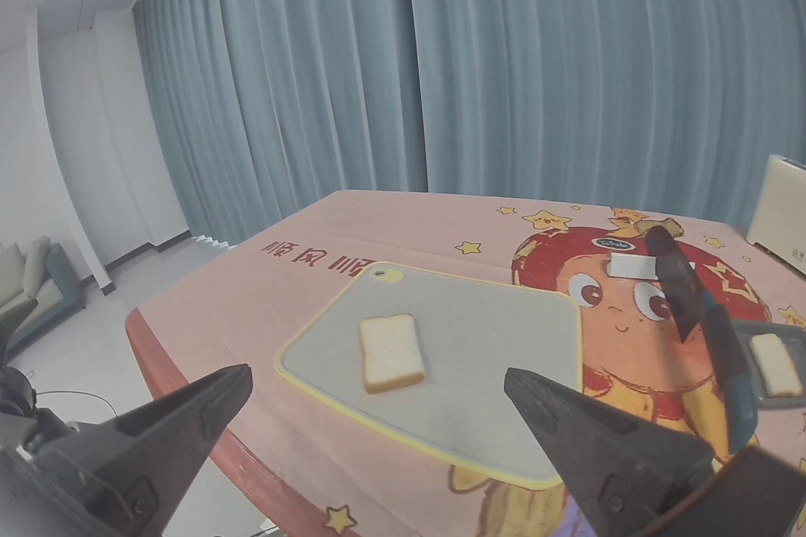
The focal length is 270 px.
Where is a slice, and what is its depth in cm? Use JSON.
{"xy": [392, 359], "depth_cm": 21.0}
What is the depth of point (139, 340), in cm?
27.6
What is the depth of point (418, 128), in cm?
104.5
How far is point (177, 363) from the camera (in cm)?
24.1
